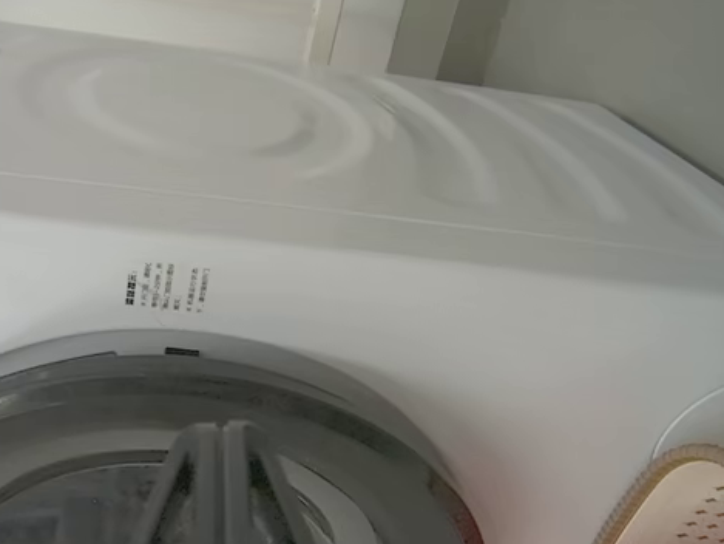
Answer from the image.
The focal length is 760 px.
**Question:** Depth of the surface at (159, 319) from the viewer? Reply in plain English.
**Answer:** The camera is separated from the surface at (159, 319) by 42.0 centimetres.

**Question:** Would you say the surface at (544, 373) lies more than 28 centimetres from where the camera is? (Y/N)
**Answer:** Y

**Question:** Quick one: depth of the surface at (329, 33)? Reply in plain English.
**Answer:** Seen from the camera, the surface at (329, 33) lies at a depth of 117.1 centimetres.

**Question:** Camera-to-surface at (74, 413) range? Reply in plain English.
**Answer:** The surface at (74, 413) has a depth from the camera of 39.4 centimetres.

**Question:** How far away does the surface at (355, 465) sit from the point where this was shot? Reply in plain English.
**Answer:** Looking through the camera, the surface at (355, 465) is about 44.5 centimetres away.

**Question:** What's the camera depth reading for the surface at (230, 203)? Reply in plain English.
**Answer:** Judging by eye, the surface at (230, 203) is 43.9 centimetres from the camera.

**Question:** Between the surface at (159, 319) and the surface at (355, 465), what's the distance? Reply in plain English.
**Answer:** The straight-line distance between the surface at (159, 319) and the surface at (355, 465) is 14.2 centimetres.

